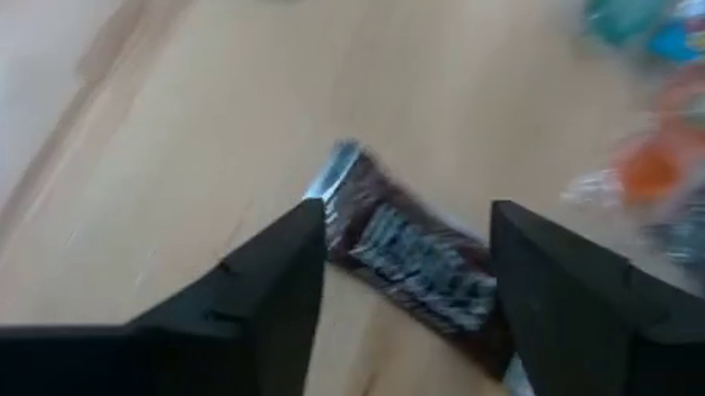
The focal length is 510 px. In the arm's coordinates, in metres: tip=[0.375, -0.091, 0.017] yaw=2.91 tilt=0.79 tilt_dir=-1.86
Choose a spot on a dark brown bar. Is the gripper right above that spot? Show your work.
Dark brown bar: at (414, 268)
Going straight down, the gripper lands at: (399, 243)
Offset right in the image ≈ 0.004 m
Offset up in the image ≈ -0.006 m
Image right, in the arm's axes = (cos(yaw), sin(yaw)) = (cos(2.91), sin(2.91)) = (-0.973, 0.230)
Image up, in the arm's axes = (-sin(yaw), cos(yaw)) = (-0.230, -0.973)
Move = offset right × image right + offset up × image up = 0.004 × (-0.973, 0.230) + (-0.006) × (-0.230, -0.973) = (-0.003, 0.007) m
Goal = tip + move = (0.375, -0.091) + (-0.003, 0.007) = (0.372, -0.084) m
Distance to move = √((-0.003)² + 0.007²) = 0.008 m
Lined up (within 0.02 m)? 0.008 < 0.02, so yes
